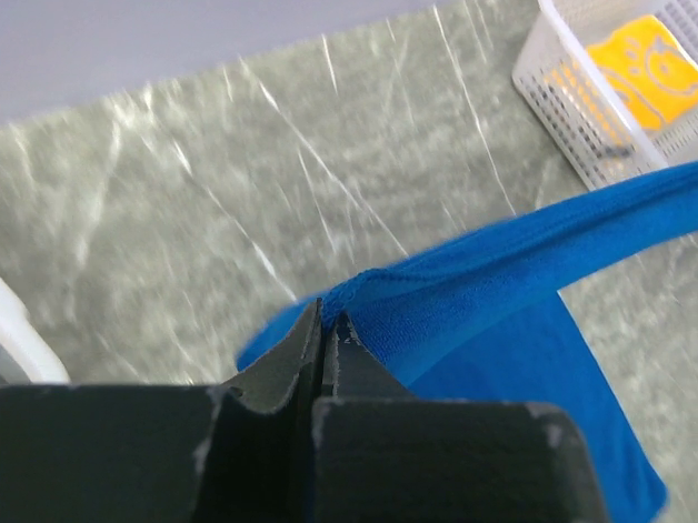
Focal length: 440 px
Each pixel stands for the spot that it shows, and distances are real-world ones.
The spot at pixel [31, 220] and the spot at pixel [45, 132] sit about 2.9 inches from each other.
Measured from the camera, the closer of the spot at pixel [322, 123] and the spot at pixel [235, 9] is the spot at pixel [235, 9].
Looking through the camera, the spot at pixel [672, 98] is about 20.8 inches away.
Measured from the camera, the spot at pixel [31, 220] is 12.4 inches away.
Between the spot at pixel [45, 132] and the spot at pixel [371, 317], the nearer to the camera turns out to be the spot at pixel [371, 317].
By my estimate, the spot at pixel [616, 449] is 15.7 inches from the camera.
